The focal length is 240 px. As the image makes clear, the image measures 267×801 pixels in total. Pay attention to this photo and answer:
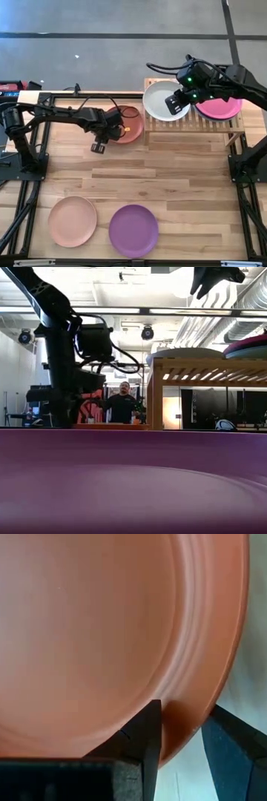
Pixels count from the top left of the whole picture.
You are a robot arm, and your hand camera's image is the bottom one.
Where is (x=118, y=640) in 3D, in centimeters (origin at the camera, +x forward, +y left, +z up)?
(11.4, 0.6, 1.3)

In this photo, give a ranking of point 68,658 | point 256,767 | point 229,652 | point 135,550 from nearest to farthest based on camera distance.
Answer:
point 256,767 → point 229,652 → point 135,550 → point 68,658

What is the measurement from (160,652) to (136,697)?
25 millimetres

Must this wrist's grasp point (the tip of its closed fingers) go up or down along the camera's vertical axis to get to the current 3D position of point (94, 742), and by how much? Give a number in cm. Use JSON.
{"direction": "down", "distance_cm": 1.9}

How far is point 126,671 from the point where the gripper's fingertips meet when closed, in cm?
3.3

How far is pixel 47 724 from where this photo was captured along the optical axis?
13.6 centimetres

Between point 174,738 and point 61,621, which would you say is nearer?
point 174,738

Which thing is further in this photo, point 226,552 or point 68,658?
point 68,658

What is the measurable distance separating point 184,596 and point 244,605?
0.027 m

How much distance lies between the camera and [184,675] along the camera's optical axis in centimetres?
10.0

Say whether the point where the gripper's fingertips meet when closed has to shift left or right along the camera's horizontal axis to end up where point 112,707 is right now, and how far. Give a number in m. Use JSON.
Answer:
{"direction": "left", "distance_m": 0.033}

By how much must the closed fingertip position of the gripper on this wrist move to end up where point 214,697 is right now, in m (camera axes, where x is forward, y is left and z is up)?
(-0.021, -0.007, 0.009)

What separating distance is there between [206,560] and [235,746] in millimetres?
69

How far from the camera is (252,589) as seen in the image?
98 millimetres

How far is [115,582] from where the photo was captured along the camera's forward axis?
10.9cm

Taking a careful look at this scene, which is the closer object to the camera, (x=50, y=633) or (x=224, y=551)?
(x=224, y=551)

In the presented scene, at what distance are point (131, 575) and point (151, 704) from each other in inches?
2.22

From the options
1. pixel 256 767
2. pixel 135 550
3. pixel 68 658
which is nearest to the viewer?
pixel 256 767

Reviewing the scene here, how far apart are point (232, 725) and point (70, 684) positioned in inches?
3.27

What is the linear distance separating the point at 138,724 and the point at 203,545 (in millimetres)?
74

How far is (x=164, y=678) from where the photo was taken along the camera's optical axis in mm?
108

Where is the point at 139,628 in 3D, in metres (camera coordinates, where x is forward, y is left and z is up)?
(0.109, -0.003, 0.018)

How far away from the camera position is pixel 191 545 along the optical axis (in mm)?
96

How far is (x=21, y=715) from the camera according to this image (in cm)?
14.1

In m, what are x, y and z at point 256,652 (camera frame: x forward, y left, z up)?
(0.104, -0.056, 0.007)

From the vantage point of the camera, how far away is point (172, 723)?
0.099 metres

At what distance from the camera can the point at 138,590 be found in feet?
0.348
